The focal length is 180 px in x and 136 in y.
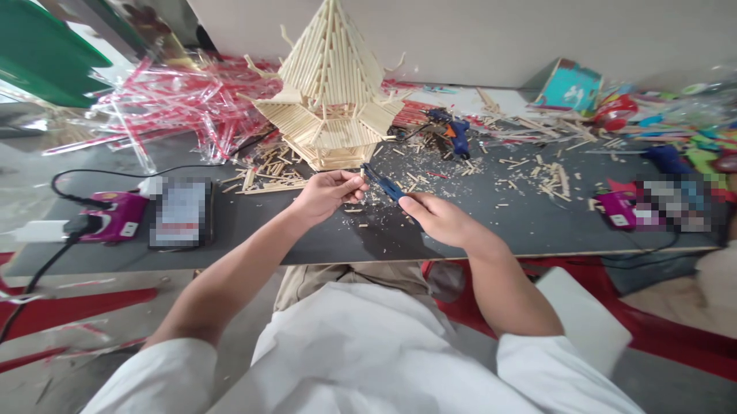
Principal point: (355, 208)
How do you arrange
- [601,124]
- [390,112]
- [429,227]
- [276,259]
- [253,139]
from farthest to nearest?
[601,124], [253,139], [390,112], [276,259], [429,227]

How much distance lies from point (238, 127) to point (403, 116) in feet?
1.176

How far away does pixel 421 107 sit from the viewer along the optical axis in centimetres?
41.4

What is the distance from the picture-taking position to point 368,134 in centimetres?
27.8

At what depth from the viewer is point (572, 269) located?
638 millimetres

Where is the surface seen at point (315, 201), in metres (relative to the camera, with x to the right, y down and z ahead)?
(-0.054, -0.012, 0.243)

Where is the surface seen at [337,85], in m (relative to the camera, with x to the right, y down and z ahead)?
(-0.021, -0.190, 0.212)

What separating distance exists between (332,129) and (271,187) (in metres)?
0.177

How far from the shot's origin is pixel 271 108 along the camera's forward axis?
273 millimetres

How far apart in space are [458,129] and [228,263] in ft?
1.693

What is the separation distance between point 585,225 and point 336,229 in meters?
0.501

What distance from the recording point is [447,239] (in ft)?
0.707

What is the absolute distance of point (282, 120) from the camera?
276 mm

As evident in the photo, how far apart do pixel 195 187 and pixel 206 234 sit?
0.124 meters

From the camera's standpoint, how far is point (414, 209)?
0.238 m

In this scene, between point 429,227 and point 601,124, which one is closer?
point 429,227

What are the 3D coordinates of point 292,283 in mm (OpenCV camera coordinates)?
(-138, 219, 394)

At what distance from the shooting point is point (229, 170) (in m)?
0.353

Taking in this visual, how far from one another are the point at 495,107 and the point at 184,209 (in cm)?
78.6

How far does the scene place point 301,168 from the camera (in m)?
0.370

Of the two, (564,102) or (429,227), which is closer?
(429,227)

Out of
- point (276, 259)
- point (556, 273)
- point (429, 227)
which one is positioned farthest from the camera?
point (556, 273)

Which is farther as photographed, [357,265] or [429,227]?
[357,265]
